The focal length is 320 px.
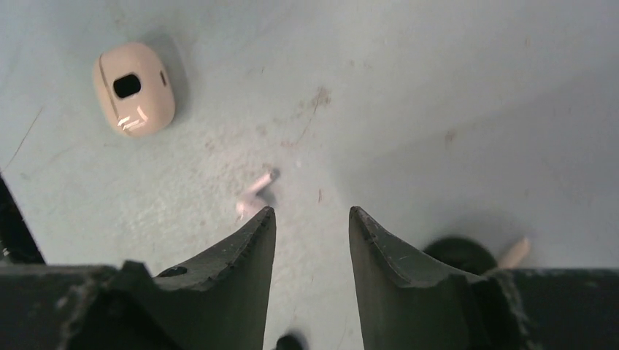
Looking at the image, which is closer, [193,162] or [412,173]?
[412,173]

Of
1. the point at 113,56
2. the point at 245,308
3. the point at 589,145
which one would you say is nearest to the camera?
the point at 245,308

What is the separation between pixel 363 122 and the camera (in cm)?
17.2

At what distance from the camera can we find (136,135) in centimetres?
19.2

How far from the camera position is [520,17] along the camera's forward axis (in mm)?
145

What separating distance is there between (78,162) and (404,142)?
231mm

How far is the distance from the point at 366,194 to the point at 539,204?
87 mm

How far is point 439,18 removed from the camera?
15.4 centimetres

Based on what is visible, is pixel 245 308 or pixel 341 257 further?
pixel 341 257

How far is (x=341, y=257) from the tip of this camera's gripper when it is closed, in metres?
0.054

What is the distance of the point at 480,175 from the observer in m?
0.161

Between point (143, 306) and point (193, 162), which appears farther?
point (193, 162)

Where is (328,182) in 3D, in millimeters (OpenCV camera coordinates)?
(9, 4, 183)

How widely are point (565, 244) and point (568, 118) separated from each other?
0.063 m

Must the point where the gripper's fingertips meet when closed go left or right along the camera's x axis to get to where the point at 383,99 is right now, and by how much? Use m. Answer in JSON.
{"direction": "right", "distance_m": 0.039}

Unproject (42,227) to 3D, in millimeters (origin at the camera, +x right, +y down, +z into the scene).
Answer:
(-219, 43, 253)

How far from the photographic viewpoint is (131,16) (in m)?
0.197

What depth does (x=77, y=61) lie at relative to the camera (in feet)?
0.704

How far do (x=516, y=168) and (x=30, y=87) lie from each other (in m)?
0.325

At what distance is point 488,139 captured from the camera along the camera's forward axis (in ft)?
0.517

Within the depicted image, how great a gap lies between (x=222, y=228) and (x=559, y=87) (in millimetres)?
201

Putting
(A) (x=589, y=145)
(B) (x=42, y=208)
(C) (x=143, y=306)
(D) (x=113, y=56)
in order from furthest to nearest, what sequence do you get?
(B) (x=42, y=208), (D) (x=113, y=56), (A) (x=589, y=145), (C) (x=143, y=306)

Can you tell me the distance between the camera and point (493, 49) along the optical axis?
5.91 inches

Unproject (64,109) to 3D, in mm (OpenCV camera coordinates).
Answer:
(-179, -48, 225)

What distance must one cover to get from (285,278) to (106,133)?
0.160 meters

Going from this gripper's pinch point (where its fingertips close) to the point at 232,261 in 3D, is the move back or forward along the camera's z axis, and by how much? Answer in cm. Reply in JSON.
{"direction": "back", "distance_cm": 6.5}

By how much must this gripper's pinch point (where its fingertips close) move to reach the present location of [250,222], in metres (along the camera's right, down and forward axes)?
(-0.023, 0.000, -0.029)
